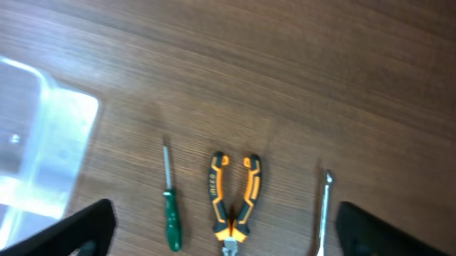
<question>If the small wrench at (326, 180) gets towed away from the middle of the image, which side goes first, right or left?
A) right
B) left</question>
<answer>A</answer>
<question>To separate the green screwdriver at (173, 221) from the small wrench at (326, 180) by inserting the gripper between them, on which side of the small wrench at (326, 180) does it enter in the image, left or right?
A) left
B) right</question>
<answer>A</answer>
